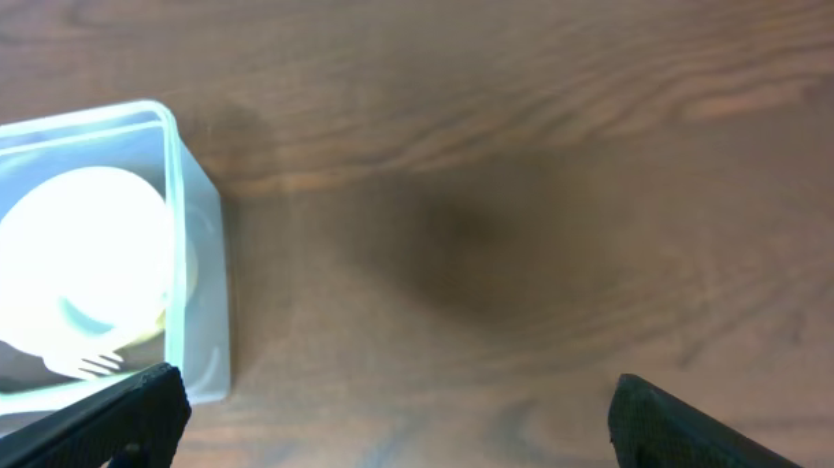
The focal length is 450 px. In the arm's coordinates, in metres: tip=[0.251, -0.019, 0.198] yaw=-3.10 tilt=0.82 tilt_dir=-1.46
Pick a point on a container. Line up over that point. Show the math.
Container: pixel (119, 136)
Going straight down, the gripper lands at: (418, 418)
Gap right in the picture ≈ -0.180 m
Gap up in the picture ≈ 0.162 m
Picture right, in the arm's axes = (cos(yaw), sin(yaw)) = (cos(-3.10), sin(-3.10)) = (-0.999, -0.042)
Picture up, in the arm's axes = (-sin(yaw), cos(yaw)) = (0.042, -0.999)
Move = gap right * picture right + gap up * picture up = -0.180 * (-0.999, -0.042) + 0.162 * (0.042, -0.999) = (0.187, -0.154) m
Goal = tip + move = (0.251, -0.019) + (0.187, -0.154) = (0.438, -0.173) m
Distance to move = sqrt(0.187^2 + (-0.154)^2) = 0.242 m
Lined up before the move (within 0.02 m)? 0.242 >= 0.02, so no
